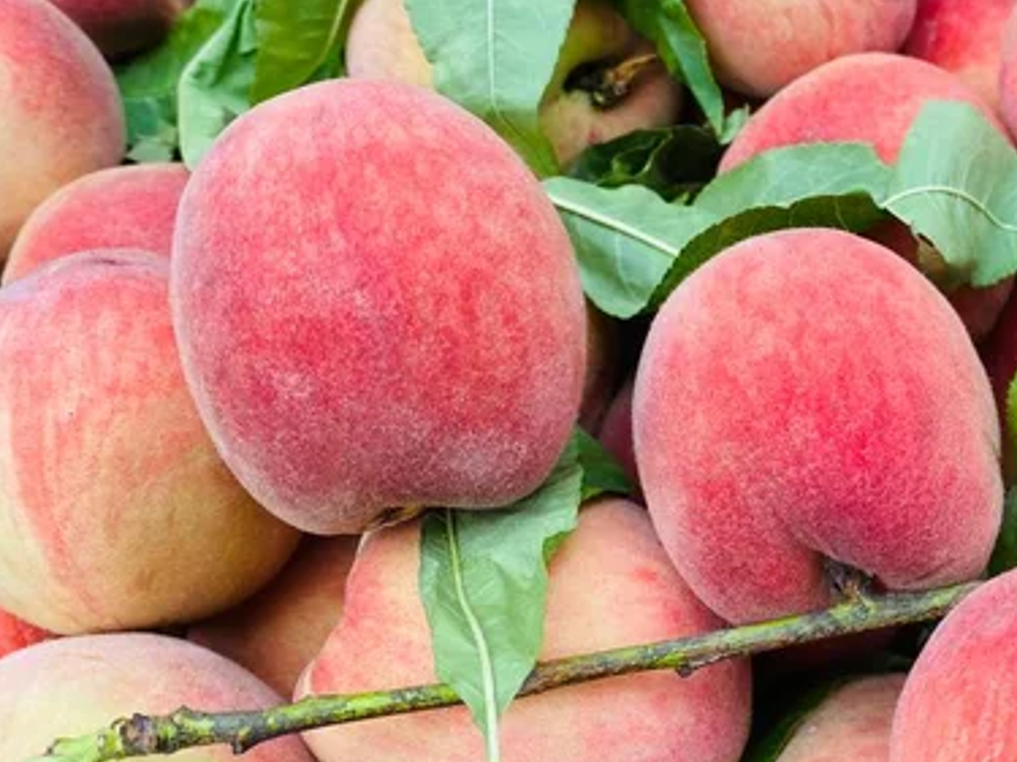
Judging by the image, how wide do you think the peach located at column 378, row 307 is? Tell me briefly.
0.069 m wide.
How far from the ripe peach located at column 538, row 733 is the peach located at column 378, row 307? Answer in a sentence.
My estimate is 0.072 m.
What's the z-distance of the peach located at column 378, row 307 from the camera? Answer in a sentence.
That's 0.327 m.
